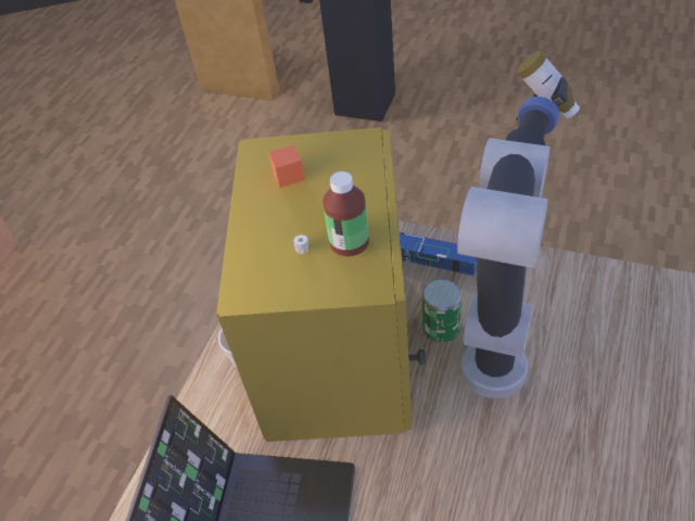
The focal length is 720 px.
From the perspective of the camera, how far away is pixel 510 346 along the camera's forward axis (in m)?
1.187

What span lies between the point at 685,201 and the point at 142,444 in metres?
2.096

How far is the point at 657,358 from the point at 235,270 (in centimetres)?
80.2

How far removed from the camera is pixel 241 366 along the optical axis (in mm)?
1099

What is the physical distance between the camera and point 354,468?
1224 millimetres

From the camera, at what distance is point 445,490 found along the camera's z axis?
1195 mm

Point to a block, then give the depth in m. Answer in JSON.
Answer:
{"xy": [287, 166], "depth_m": 1.143}

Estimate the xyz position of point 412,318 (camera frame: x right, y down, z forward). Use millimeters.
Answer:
(130, 117, 1435)

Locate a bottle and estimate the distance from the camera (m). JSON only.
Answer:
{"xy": [345, 216], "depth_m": 0.994}

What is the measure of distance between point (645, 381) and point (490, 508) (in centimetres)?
38.0

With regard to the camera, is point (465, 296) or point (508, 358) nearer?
point (508, 358)

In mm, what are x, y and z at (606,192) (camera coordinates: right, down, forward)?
(988, -259, 2728)

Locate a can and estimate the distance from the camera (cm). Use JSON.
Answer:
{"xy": [441, 310], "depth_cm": 131.0}

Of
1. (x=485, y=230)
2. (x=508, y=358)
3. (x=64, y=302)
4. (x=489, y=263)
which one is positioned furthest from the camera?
(x=64, y=302)

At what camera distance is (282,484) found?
1214 millimetres

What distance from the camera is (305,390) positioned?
1.155m

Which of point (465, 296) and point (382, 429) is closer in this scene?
point (382, 429)

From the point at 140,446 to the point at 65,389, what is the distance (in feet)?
1.213

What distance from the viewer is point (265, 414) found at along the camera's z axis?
1210 millimetres

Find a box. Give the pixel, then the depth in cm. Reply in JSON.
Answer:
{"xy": [436, 254], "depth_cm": 149.0}

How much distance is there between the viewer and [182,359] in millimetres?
2397
